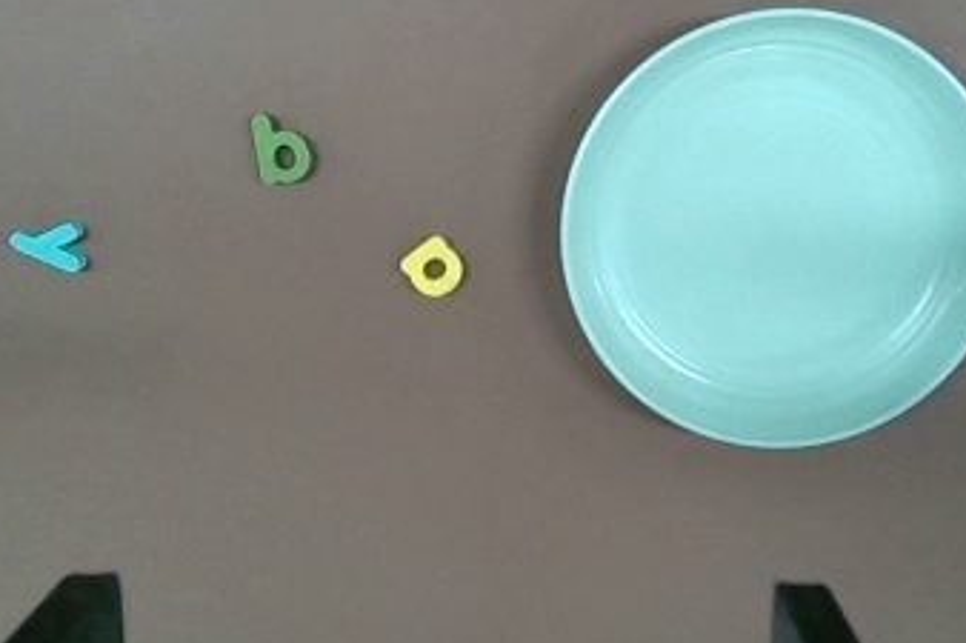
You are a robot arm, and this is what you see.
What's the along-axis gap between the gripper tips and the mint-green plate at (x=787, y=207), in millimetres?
Depth-wise, along the approach, the mint-green plate at (x=787, y=207) lies in front of the fingers by 345 millimetres.
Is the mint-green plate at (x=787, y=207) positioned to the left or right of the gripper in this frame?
Aligning the TCP with the mint-green plate at (x=787, y=207) requires a shift to the right.
